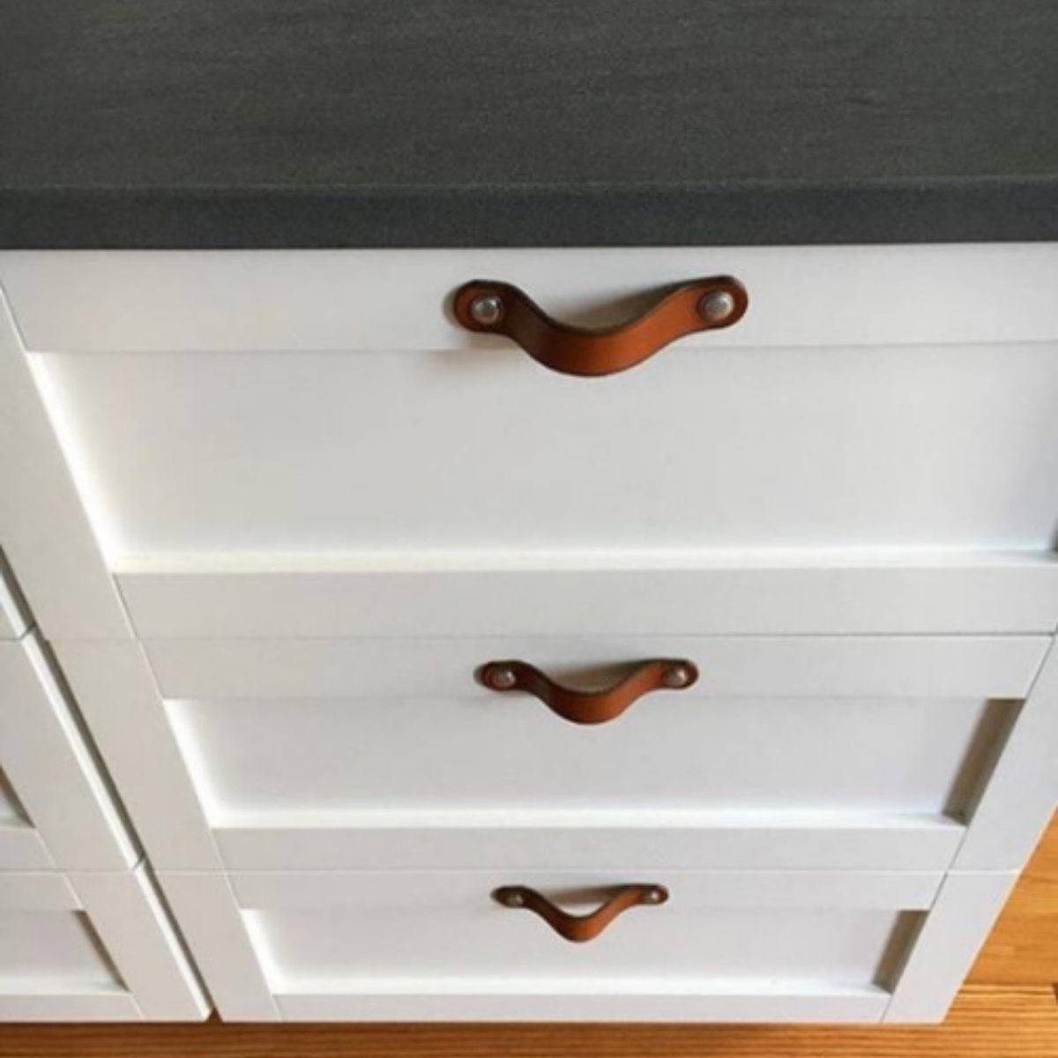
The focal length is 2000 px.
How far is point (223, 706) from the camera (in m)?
1.21
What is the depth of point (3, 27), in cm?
104.9
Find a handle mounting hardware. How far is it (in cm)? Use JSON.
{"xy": [603, 340], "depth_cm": 96.4}
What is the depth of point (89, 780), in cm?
124.4
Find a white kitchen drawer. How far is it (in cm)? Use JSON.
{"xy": [541, 771], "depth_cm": 126.0}
